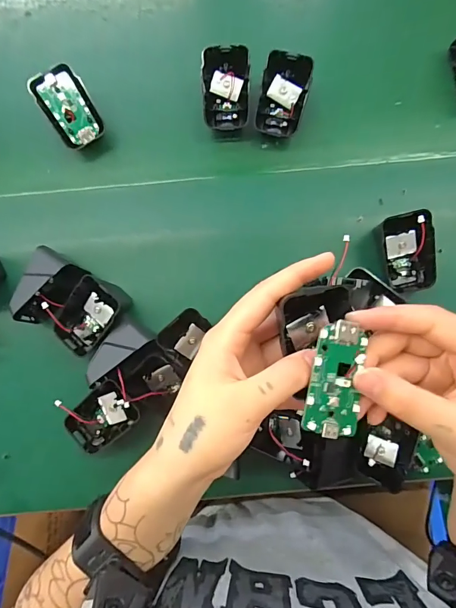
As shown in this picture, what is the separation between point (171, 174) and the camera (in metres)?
0.402

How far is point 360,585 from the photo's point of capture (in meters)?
0.256

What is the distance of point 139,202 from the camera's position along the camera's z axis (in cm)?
40.2

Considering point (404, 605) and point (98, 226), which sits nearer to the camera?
point (404, 605)

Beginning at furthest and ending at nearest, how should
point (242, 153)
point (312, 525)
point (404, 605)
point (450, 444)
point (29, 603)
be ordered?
point (242, 153)
point (312, 525)
point (29, 603)
point (404, 605)
point (450, 444)

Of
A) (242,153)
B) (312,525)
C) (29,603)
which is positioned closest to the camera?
(29,603)

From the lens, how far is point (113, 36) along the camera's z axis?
402 mm

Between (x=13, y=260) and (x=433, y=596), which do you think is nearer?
(x=433, y=596)

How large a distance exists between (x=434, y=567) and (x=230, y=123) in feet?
1.288

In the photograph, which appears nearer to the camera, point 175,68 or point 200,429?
point 200,429

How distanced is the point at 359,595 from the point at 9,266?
388 millimetres

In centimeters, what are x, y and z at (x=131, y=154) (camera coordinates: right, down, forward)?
(-9.8, -15.3, 39.9)

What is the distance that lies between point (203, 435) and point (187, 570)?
5.05 inches

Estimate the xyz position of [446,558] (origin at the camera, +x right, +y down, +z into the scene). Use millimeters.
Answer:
(145, 169, 259)

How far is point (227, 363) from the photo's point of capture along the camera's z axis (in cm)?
22.7

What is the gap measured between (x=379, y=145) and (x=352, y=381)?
0.273 metres

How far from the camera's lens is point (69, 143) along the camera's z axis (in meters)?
0.370

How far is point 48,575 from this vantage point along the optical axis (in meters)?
0.279

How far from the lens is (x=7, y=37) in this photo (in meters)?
0.400

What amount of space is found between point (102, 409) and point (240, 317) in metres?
0.191

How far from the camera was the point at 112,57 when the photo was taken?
400 millimetres

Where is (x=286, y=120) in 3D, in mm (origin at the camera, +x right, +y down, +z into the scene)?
(56, -175, 373)

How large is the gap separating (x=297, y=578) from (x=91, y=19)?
532mm
